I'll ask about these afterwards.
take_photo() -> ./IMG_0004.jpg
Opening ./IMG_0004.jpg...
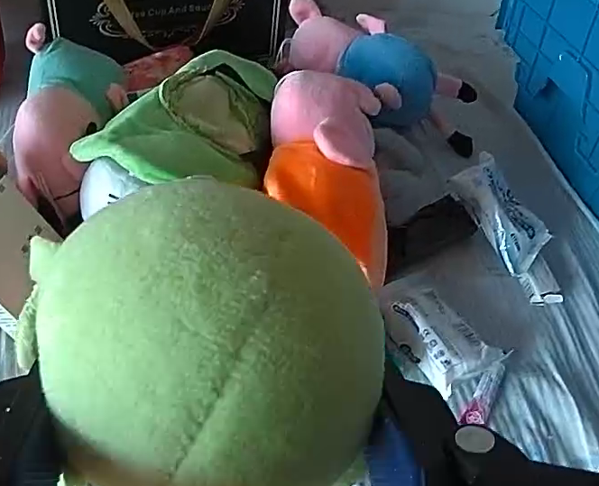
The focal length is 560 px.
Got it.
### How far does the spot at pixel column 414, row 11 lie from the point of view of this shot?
Roughly 80.3 cm from the viewpoint.

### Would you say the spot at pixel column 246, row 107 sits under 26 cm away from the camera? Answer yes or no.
no

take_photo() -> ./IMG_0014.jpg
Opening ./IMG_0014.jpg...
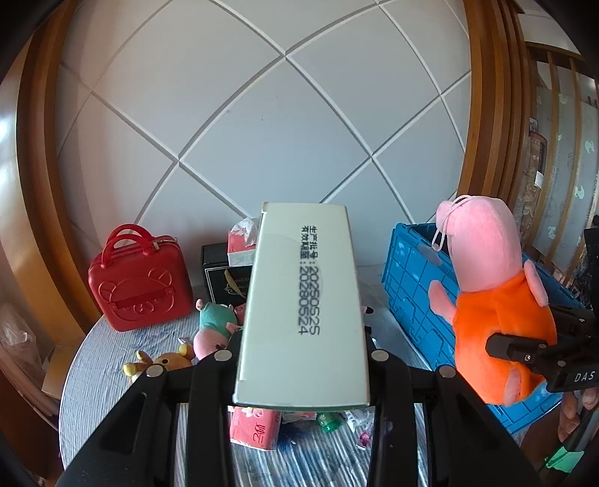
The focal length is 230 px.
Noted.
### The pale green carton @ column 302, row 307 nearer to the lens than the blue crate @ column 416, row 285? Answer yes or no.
yes

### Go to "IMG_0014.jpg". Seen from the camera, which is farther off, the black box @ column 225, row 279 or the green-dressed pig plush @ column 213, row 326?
That would be the black box.

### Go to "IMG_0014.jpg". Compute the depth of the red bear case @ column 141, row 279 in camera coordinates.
49.5 cm.

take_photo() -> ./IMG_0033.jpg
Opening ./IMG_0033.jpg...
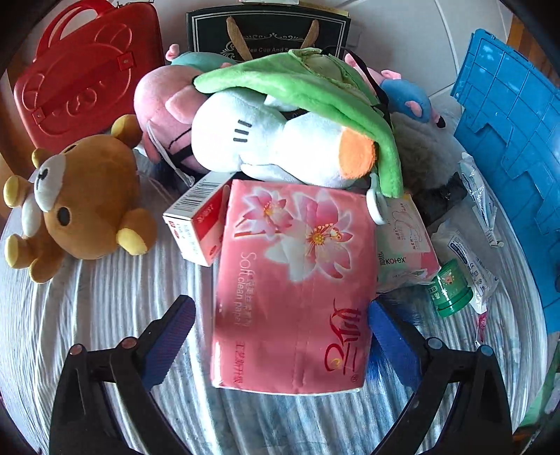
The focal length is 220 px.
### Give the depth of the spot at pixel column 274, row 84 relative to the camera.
About 8.8 cm.

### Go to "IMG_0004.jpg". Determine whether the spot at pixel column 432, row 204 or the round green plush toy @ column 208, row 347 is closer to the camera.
The round green plush toy @ column 208, row 347 is closer to the camera.

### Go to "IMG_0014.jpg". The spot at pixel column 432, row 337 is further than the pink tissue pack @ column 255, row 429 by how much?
11.6 cm, approximately.

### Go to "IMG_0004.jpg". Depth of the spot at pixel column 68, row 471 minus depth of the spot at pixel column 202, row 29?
I'd say -48.8 cm.

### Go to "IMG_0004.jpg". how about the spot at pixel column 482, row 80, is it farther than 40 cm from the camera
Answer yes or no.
yes

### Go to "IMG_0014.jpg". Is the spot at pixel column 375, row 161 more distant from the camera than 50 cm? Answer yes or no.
yes

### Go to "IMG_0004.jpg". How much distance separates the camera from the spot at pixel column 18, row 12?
I'd say 62.0 cm.

